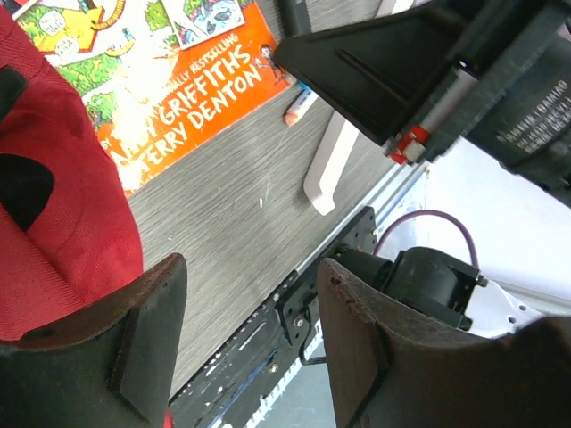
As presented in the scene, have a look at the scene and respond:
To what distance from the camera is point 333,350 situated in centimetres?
11.3

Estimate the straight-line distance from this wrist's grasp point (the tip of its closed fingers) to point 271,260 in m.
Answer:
0.228

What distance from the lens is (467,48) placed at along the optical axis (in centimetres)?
16.8

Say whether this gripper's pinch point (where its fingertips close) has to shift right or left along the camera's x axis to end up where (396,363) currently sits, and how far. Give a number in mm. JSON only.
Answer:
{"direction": "right", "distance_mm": 32}

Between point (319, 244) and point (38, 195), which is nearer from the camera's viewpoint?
point (38, 195)

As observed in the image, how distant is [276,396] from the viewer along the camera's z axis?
42.8cm

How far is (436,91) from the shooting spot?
173 millimetres

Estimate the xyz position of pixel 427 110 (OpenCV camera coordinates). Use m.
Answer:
(0.063, -0.046, 0.176)

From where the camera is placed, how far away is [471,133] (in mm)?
189

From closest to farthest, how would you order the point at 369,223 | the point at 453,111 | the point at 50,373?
the point at 50,373 < the point at 453,111 < the point at 369,223

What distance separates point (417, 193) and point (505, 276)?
9.07 inches

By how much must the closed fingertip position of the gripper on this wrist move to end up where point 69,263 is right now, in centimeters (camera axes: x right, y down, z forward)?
(-8.7, 0.4, 2.4)

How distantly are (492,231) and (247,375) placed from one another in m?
0.502

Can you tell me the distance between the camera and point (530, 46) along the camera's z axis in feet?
0.498

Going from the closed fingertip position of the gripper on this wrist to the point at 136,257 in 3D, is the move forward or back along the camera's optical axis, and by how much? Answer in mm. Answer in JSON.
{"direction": "forward", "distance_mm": 69}

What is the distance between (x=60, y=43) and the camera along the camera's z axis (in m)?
0.168

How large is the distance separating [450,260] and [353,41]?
0.849ft

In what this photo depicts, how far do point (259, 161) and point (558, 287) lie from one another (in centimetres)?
59.3

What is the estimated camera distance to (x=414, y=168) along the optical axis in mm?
630

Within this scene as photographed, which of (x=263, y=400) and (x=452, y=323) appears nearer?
(x=452, y=323)

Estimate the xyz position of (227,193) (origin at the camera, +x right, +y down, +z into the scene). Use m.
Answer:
(-0.047, -0.016, 0.309)

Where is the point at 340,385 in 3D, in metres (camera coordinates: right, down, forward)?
(0.015, 0.047, 0.105)

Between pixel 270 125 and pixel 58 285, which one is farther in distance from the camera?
pixel 270 125

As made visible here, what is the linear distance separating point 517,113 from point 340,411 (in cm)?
14.5

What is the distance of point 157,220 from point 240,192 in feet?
0.269

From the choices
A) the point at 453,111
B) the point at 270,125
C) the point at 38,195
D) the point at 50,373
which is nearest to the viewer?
the point at 50,373

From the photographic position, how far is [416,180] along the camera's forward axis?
636mm
